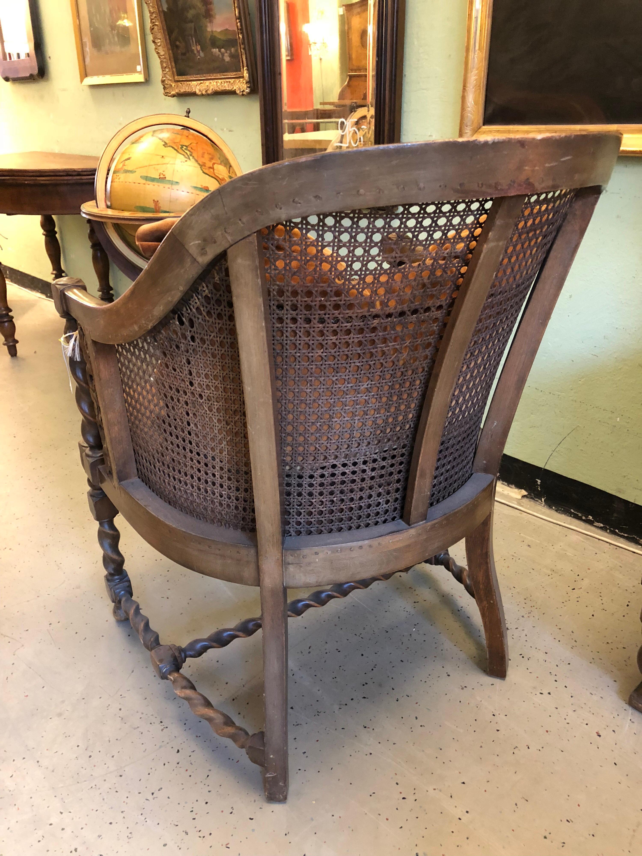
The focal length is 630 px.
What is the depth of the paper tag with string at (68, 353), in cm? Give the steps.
Edge pixels: (67, 333), (73, 393)
Real span ~ 12.2 cm
Span in pixels = sqrt((73 - 67)**2 + (393 - 333)**2) = 60 px
Depth = focal length * real span / span in pixels = 630 * 12.2 / 60 = 128.1 cm
